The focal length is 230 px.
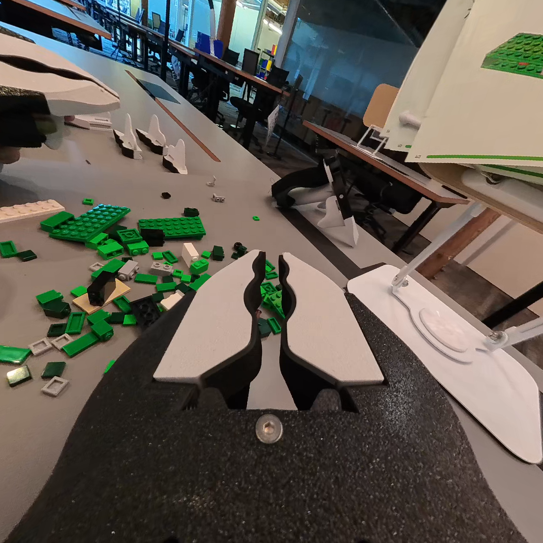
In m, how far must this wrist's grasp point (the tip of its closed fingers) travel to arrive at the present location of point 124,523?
0.12

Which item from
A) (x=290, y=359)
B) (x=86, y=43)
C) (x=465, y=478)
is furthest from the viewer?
(x=86, y=43)

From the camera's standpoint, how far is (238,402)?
0.493ft

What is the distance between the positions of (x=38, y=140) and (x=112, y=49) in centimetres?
671.7

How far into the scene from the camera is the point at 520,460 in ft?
0.64

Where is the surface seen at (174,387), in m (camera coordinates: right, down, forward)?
(-0.026, 0.031, 0.061)

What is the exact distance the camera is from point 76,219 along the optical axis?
0.691 ft

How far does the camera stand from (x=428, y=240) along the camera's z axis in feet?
10.37

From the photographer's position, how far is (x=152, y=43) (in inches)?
169.28

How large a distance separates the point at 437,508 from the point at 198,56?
4221 millimetres

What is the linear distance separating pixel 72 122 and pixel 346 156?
1.76 meters

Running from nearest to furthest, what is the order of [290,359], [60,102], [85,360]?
[290,359] → [85,360] → [60,102]

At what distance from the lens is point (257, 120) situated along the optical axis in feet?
10.01

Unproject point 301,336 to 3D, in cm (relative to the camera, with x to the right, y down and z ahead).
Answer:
(1.0, 2.2, 7.5)

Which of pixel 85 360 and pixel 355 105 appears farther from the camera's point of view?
pixel 355 105

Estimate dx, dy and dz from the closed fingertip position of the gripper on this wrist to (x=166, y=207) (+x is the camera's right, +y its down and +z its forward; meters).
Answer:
(-0.131, -0.071, 0.142)

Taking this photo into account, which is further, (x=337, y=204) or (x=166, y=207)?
(x=337, y=204)

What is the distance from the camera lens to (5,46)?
161 mm

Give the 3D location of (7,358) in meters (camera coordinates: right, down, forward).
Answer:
(-0.143, 0.047, 0.123)

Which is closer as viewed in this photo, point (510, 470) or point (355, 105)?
point (510, 470)

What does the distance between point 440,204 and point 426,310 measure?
1.60 metres

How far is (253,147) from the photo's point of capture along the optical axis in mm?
3513

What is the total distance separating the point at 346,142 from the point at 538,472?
1768mm

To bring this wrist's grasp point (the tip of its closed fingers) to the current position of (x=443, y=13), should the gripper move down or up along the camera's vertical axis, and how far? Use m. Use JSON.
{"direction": "up", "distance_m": 0.209}

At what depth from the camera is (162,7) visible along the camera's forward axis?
454.2 centimetres

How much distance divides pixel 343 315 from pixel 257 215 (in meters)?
0.29

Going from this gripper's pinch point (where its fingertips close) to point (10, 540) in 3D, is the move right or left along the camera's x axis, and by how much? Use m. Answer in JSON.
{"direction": "left", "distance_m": 0.044}
